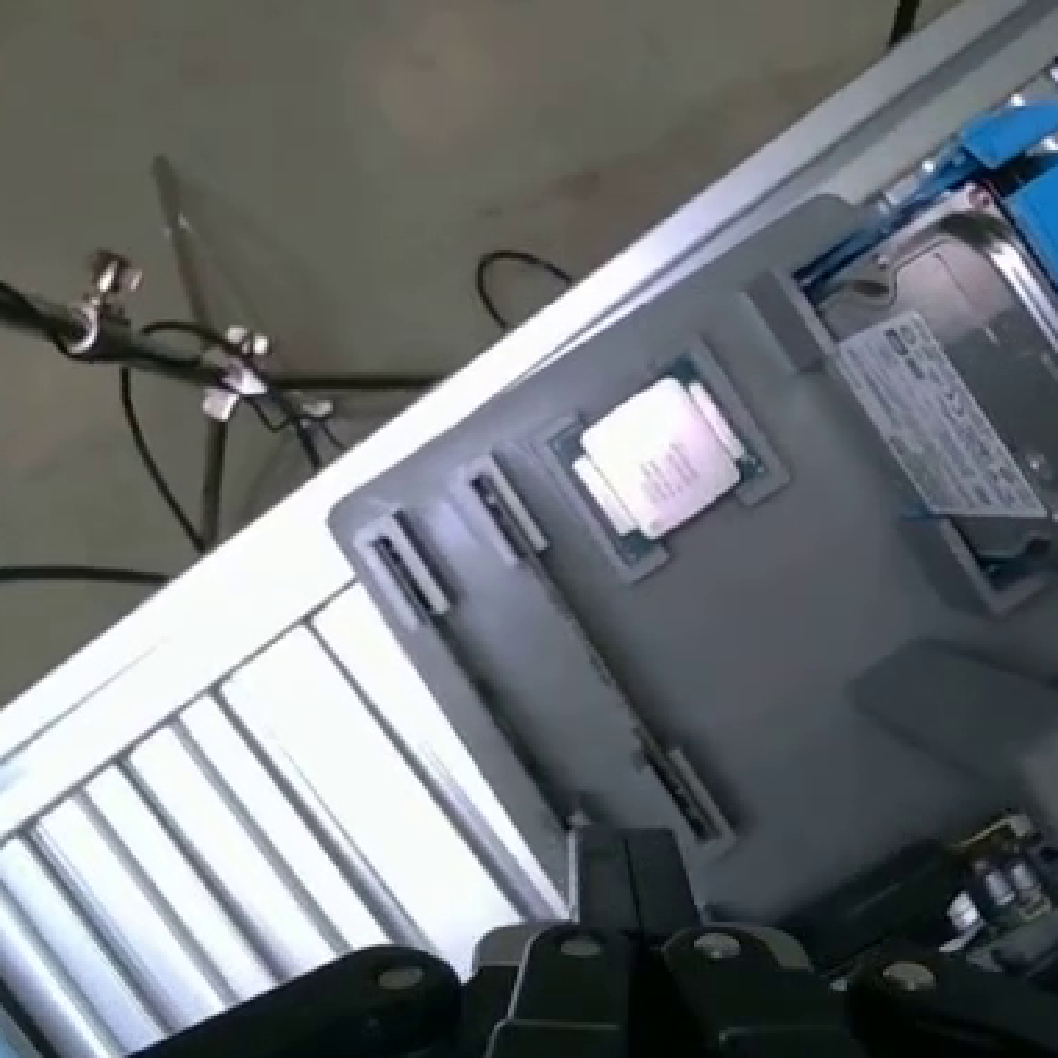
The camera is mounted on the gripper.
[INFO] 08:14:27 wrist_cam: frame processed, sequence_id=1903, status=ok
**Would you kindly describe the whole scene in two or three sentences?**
A gray tray holding electronic parts sits on a pale metallic surface with grooves, seen from above at an angle. A black gripper reaches in from the bottom edge, and some blue material is visible at the upper right. Beyond the surface there is a plain floor with a metal stand and some black cables.

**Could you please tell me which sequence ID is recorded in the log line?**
The sequence ID is 1903.

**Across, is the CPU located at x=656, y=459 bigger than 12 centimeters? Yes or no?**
no

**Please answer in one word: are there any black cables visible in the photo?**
Yes

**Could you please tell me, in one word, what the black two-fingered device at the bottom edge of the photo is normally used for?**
Gripping

